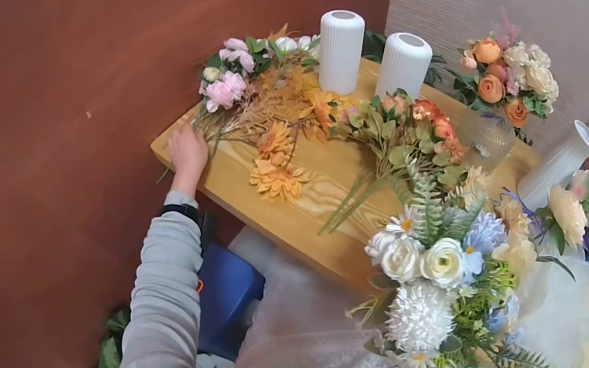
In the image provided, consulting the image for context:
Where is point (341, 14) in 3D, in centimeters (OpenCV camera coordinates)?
(10.0, -37.4, 53.0)

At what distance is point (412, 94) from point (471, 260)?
1.336 feet

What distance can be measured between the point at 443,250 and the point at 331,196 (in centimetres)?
32.9

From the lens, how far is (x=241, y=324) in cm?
72.5

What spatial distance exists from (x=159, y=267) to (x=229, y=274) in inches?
14.88

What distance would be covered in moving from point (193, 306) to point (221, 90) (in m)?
0.407

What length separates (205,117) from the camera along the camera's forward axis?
623 millimetres

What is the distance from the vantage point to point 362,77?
0.735m

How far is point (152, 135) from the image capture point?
602mm

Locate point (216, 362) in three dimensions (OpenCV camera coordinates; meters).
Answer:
(-0.314, 0.704, 0.921)

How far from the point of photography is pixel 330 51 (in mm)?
578

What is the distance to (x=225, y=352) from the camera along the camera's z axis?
0.679 meters

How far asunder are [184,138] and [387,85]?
1.327ft

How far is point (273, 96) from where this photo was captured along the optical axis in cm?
60.6

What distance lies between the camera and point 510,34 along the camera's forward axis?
325 mm

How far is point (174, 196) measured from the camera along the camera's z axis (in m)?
0.426

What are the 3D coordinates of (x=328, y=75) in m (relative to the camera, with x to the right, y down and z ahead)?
(0.080, -0.259, 0.631)
